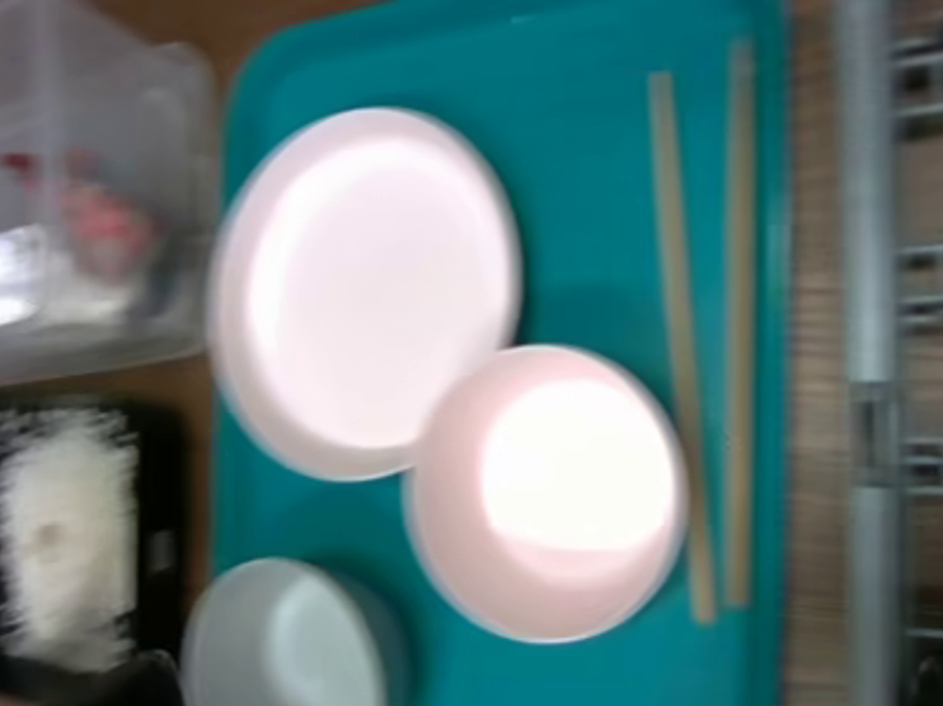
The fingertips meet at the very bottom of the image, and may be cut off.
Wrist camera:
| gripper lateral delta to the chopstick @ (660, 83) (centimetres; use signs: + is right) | 5.0 |
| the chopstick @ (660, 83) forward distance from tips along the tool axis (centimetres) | 29.5 |
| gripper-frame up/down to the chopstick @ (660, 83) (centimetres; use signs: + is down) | -6.7 |
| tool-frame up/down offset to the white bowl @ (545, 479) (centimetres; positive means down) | 9.8 |
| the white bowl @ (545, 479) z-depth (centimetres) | 34.8 |
